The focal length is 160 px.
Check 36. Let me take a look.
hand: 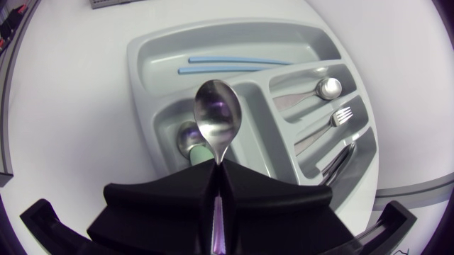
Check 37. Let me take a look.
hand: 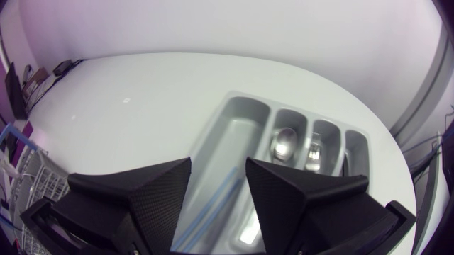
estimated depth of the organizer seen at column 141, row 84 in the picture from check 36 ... 5.4 inches
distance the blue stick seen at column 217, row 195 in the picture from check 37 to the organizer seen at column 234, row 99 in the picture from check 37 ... 6.4 inches
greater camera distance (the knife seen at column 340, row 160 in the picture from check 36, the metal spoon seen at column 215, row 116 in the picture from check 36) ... the knife
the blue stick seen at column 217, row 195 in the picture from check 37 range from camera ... 8.8 inches
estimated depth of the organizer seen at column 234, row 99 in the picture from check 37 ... 11.0 inches
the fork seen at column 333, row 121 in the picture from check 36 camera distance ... 9.3 inches
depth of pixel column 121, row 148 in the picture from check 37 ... 11.4 inches
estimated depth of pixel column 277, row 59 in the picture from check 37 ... 18.7 inches
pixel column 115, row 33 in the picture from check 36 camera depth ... 6.8 inches
